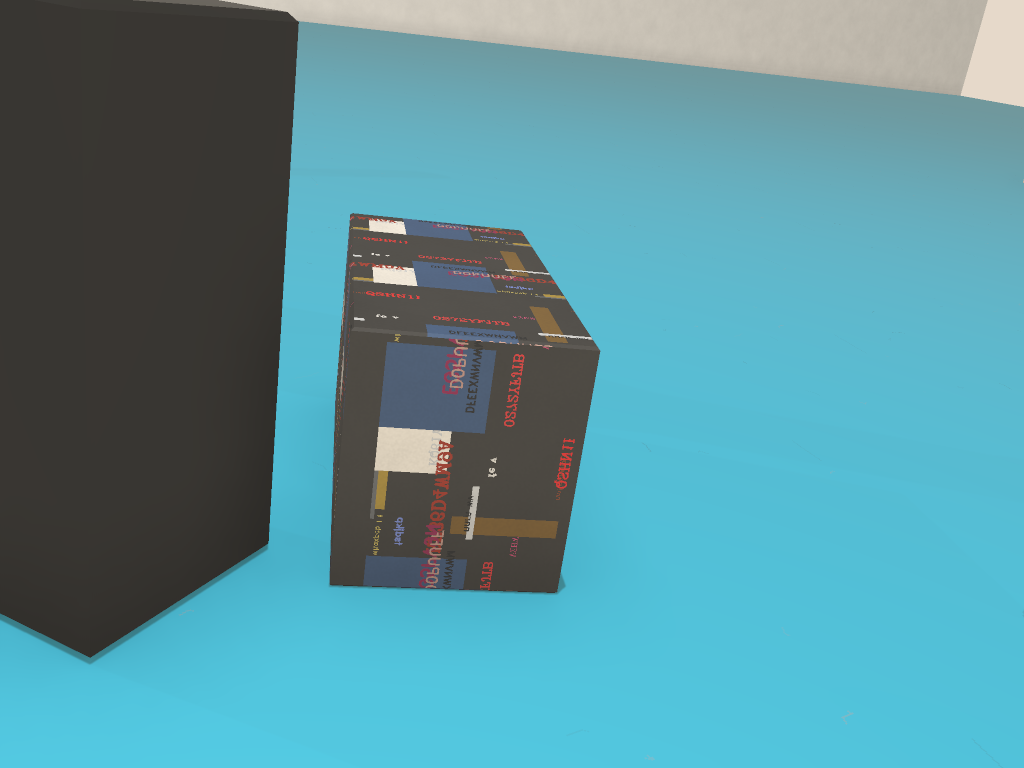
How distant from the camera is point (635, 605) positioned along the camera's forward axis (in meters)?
0.295

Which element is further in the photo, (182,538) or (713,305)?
(713,305)

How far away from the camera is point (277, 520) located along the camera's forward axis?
1.022 feet

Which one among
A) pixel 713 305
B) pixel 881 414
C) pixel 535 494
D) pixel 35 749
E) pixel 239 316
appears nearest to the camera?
pixel 35 749

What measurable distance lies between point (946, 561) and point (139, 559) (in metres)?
0.261

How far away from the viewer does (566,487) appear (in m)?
0.281

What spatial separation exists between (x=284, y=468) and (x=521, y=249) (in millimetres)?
112

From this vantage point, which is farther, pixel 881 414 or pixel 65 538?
pixel 881 414

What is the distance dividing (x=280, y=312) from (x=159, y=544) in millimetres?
67

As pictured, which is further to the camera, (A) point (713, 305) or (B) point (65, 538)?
(A) point (713, 305)

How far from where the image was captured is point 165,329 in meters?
0.230

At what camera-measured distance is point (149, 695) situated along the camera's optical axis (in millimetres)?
232

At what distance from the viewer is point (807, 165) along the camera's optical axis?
135.5 cm

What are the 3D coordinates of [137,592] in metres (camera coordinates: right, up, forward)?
(-0.091, -0.051, 0.247)

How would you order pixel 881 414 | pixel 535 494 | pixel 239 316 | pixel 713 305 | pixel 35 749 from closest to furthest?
pixel 35 749
pixel 239 316
pixel 535 494
pixel 881 414
pixel 713 305

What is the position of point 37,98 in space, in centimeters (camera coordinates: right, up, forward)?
(-9.2, 5.6, 19.7)

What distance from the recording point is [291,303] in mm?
510

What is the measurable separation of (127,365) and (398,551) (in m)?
0.094

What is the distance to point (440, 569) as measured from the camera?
0.936ft

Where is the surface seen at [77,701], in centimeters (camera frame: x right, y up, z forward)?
(-9.7, -7.1, 22.7)

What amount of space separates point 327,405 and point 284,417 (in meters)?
0.021

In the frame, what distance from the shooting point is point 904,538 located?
359 millimetres

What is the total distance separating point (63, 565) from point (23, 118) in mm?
100
